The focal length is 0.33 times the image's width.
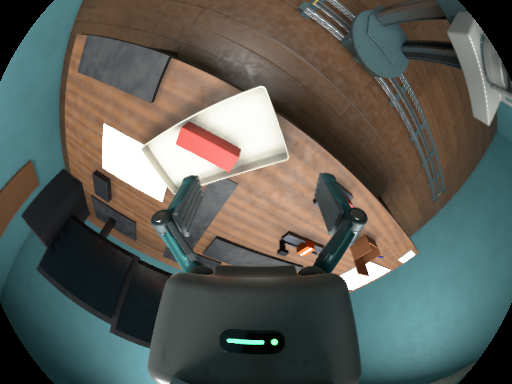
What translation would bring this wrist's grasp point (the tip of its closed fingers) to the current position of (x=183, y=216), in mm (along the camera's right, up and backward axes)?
(-51, -22, 32)

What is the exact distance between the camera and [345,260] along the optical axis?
81.3cm

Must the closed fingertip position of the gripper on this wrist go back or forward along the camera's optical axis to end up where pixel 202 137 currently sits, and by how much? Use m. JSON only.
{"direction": "forward", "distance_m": 0.208}

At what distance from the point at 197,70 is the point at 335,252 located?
41.4cm

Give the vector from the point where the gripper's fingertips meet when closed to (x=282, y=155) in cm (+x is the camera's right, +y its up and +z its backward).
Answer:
(6.3, 8.5, -26.9)

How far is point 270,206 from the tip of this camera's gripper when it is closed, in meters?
0.42

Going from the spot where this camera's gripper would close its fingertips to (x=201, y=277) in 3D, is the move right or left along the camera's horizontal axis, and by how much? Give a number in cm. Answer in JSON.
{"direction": "left", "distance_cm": 2.2}

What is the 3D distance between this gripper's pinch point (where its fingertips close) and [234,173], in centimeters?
29.7

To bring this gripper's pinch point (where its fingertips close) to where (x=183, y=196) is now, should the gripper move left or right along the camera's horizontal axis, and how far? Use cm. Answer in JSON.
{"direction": "left", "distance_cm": 5.2}

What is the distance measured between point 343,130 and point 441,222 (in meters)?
2.66

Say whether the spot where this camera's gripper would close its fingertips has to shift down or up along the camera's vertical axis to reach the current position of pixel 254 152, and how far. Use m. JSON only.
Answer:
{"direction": "up", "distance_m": 0.093}

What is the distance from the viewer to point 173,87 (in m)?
0.32

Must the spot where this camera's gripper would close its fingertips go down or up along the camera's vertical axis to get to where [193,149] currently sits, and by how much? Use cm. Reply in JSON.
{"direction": "up", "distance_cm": 9.3}

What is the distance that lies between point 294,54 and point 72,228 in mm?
1522

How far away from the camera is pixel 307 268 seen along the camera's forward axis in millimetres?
66

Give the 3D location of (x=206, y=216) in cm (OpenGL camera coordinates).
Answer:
(-17.9, -8.9, -58.5)

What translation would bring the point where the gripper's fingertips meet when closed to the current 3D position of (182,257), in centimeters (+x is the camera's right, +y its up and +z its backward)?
(-4.1, -4.0, 5.8)

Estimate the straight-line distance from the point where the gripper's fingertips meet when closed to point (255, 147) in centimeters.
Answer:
28.7

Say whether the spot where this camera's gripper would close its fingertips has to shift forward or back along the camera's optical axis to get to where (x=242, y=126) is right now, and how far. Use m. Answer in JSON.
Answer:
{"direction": "forward", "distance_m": 0.233}

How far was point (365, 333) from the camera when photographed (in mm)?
1763
